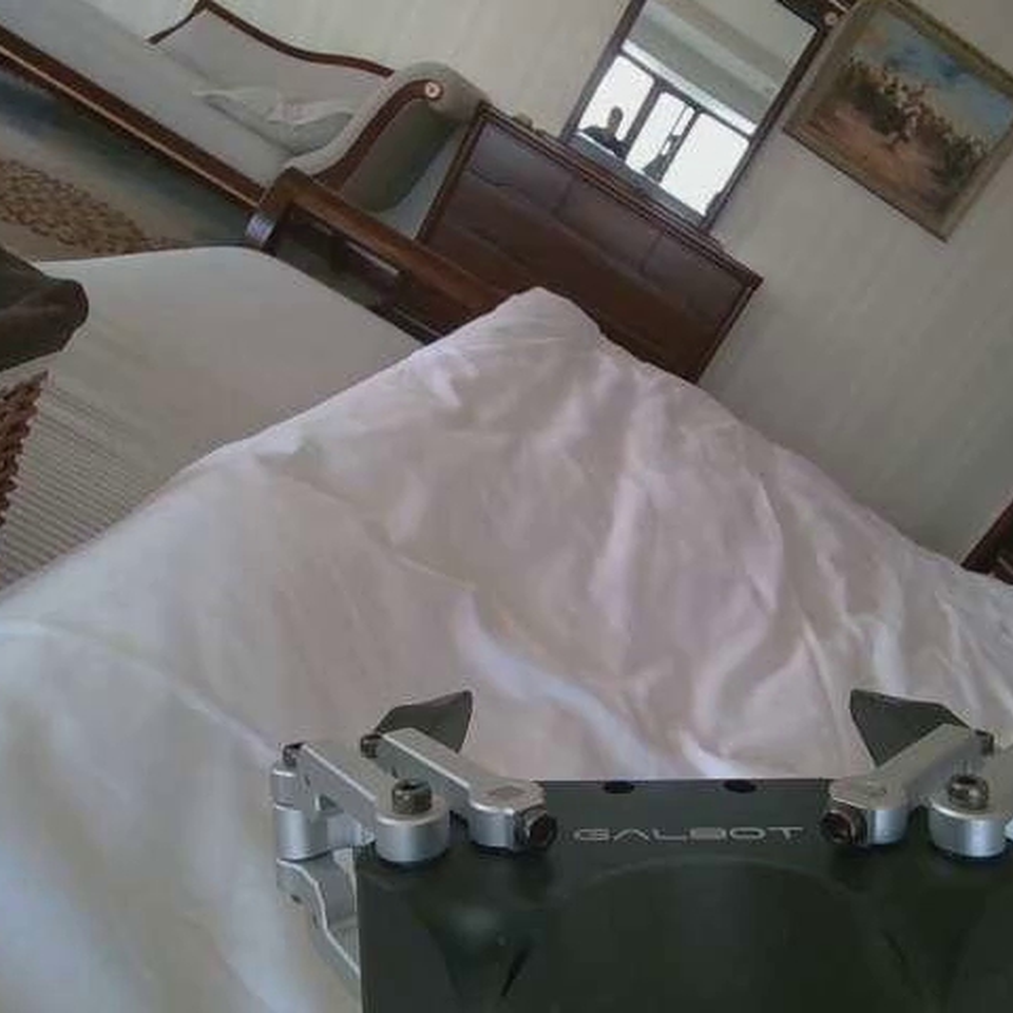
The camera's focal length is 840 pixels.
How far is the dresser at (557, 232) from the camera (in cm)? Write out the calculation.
True span ≈ 112.1 cm
Opposite edges: (453, 171), (726, 332)
Apparent span = √((726 − 453)² + (332 − 171)²) = 317 px
Distance = focal length × true span ÷ apparent span = 840 × 112.1 ÷ 317 = 297.0 cm
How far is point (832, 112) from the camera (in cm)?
321.0
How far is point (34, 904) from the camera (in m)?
0.221
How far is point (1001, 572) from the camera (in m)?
2.549
